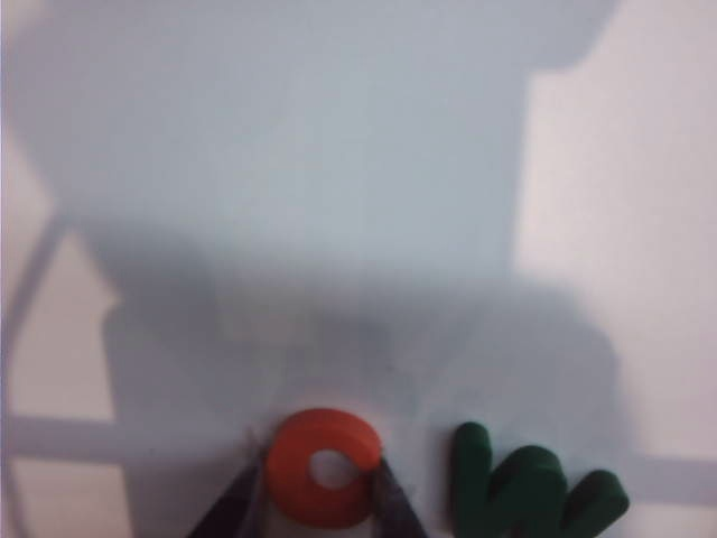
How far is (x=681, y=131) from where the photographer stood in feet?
0.258

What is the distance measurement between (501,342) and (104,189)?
0.075 m

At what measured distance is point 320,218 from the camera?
0.087 m

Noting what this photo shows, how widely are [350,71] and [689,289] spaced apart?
6.6cm

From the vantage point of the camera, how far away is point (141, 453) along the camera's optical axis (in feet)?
0.342

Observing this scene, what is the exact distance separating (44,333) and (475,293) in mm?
82

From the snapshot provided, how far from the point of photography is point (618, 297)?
8.7cm

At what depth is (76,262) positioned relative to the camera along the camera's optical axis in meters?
0.093

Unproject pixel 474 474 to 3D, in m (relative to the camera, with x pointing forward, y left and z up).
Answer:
(0.094, -0.020, -0.038)

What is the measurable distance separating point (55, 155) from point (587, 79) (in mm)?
88

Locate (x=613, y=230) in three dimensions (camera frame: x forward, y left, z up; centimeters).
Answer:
(8.4, -4.1, 0.6)

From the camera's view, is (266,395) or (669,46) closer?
(669,46)

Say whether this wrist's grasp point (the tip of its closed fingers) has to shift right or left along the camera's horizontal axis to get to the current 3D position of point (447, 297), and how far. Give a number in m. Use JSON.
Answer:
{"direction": "right", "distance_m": 0.023}

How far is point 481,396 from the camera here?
9.4 centimetres

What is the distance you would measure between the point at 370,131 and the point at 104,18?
4.5 cm

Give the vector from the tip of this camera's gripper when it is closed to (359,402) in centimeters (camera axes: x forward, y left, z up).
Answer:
(0.1, -0.8, 1.1)

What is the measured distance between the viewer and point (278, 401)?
98 mm

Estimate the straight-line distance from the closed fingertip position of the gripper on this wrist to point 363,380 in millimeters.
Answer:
18

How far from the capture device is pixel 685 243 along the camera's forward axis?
3.28 inches

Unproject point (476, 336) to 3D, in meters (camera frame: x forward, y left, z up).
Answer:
(0.091, -0.020, -0.012)

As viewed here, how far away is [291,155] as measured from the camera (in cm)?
8.5
